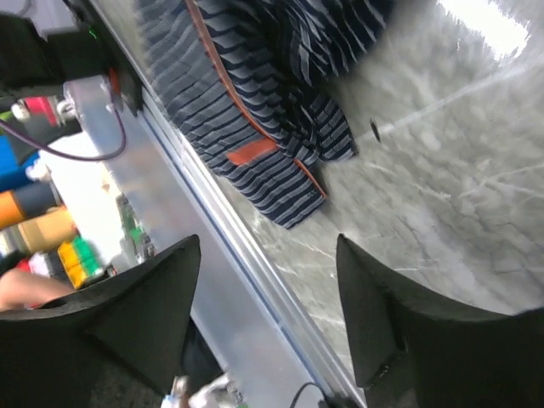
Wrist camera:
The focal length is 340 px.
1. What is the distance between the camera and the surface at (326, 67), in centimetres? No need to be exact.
15 cm
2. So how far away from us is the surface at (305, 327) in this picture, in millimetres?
320 mm
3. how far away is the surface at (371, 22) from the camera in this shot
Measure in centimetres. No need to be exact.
13 cm
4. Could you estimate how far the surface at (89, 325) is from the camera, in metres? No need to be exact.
0.06 m
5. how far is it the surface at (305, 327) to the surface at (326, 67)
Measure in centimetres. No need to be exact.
25 cm
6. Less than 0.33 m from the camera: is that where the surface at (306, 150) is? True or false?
true
